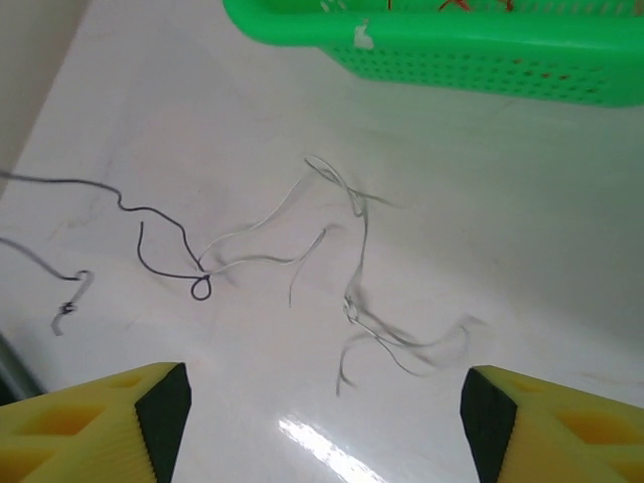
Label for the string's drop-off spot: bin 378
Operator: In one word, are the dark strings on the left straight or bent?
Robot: Bent
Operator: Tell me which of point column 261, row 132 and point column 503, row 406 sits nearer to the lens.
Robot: Point column 503, row 406
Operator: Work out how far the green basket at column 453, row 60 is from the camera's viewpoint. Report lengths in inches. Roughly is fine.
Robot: 7 in
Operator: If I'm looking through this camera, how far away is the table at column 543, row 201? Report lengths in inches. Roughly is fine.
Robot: 8 in
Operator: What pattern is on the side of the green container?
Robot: Rows of small holes
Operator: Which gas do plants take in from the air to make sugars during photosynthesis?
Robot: Plants take in carbon dioxide.
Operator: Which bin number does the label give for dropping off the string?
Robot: The label says the string goes in bin 378.
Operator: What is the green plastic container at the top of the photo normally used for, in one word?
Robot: Storage
